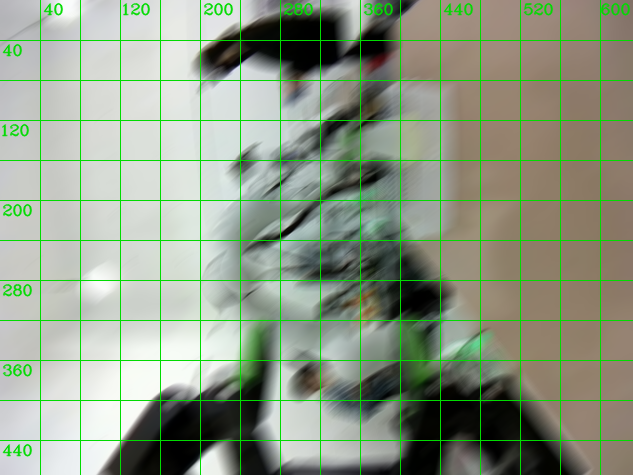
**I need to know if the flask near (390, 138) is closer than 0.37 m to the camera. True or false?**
false

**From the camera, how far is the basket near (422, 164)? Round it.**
0.6 m

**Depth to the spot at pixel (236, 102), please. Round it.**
3.7 m

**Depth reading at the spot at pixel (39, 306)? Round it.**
3.8 m

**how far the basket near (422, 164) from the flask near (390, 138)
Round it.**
0.1 m

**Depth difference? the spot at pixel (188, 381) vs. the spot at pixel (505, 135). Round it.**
3.1 m

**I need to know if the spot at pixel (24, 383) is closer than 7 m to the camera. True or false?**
true

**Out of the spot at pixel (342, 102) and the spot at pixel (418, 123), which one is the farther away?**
the spot at pixel (342, 102)

